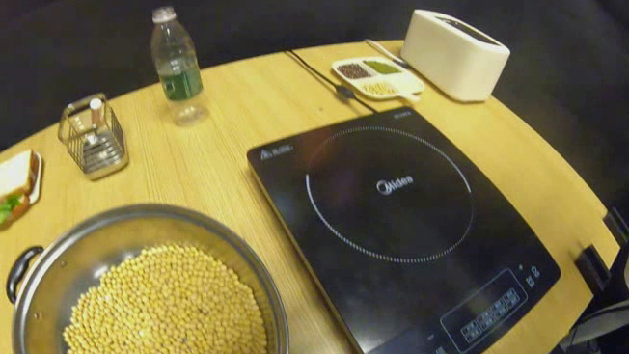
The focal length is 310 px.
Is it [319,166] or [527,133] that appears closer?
[319,166]

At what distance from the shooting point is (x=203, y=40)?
0.56 m

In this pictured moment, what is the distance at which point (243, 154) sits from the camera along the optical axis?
41.6cm

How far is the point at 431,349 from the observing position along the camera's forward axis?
0.682 feet

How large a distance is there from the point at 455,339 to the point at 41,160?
63.7cm

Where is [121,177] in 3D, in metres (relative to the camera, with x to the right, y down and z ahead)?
(-0.266, -0.007, 0.368)

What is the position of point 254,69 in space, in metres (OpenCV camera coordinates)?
(-0.120, -0.263, 0.616)

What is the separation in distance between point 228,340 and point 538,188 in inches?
20.76

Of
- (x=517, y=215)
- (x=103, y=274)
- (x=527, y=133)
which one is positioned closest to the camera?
(x=103, y=274)

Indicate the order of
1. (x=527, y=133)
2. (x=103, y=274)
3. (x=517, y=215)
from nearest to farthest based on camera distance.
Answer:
(x=103, y=274) < (x=517, y=215) < (x=527, y=133)

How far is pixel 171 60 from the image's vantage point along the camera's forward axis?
1.199 ft

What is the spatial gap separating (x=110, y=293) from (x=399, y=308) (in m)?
0.27

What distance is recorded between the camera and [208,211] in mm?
340

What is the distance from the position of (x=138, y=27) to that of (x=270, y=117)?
1.138ft

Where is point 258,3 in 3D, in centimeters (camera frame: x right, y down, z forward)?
(-10.1, -42.6, 55.3)

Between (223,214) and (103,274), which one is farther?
(223,214)

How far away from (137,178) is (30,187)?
0.18m

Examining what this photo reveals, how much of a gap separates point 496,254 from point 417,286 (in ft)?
0.35

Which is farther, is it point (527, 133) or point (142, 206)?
point (527, 133)

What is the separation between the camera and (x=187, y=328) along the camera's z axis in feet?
0.71

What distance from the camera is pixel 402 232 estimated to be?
0.29 m

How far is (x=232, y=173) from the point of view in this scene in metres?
0.39

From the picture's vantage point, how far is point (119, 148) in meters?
0.37
